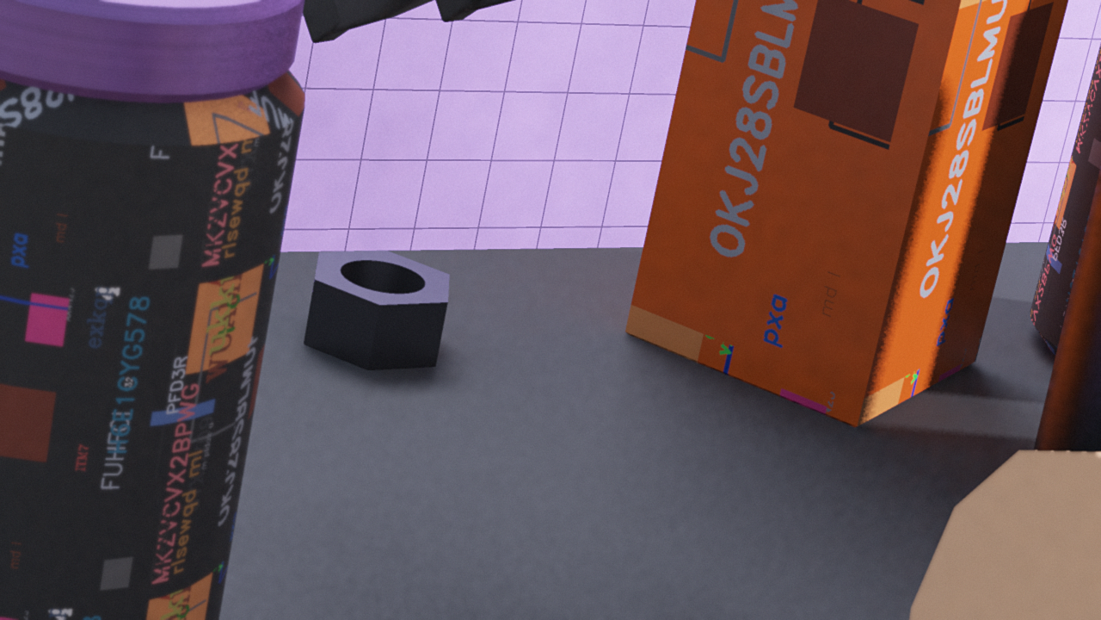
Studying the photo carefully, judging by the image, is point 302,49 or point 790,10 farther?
point 302,49

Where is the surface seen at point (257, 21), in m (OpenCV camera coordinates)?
(-0.044, -0.043, 0.464)

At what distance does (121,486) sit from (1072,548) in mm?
189

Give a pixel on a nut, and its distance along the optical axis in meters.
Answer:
[377,310], 0.723 meters

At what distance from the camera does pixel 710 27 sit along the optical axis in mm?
749

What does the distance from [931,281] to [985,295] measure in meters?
0.042

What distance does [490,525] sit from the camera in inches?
26.06

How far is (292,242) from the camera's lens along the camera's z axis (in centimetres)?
118.0

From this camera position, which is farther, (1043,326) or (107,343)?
(1043,326)

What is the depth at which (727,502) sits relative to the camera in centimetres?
69.7

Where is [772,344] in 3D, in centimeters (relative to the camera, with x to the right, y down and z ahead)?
(5.5, 0.9, 75.9)

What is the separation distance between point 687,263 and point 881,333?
54 millimetres

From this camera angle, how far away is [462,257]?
0.811 meters

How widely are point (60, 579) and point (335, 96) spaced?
2.272 ft

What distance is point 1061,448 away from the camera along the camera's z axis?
668 millimetres

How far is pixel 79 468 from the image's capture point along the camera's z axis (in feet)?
1.557

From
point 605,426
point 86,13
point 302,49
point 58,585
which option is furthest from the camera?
point 302,49

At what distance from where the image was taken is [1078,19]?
1.325m
